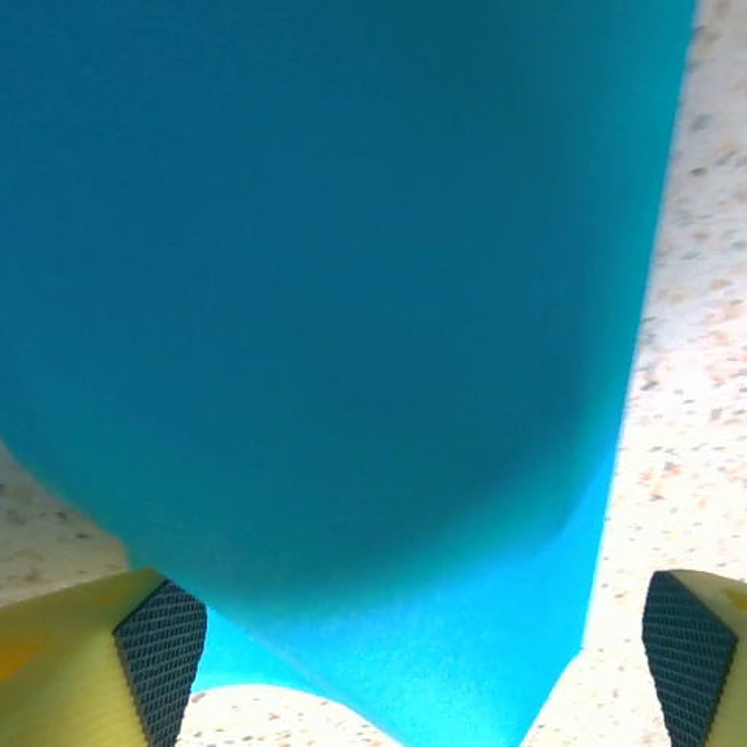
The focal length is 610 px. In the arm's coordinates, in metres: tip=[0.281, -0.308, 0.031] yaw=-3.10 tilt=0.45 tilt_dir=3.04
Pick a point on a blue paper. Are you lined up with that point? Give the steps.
Blue paper: at (285, 273)
Going straight down, the gripper lands at: (377, 513)
Gap right in the image: about -0.011 m
Gap up in the image: about 0.047 m
Image right, in the arm's axes = (cos(yaw), sin(yaw)) = (cos(-3.10), sin(-3.10)) = (-0.999, -0.042)
Image up, in the arm's axes = (-sin(yaw), cos(yaw)) = (0.042, -0.999)
Move = gap right * image right + gap up * image up = -0.011 * (-0.999, -0.042) + 0.047 * (0.042, -0.999) = (0.013, -0.046) m
New position = tip + move = (0.281, -0.308) + (0.013, -0.046) = (0.294, -0.354) m
Distance to move = sqrt(0.013^2 + (-0.046)^2) = 0.048 m
Lined up (within 0.02 m)? 0.048 >= 0.02, so no
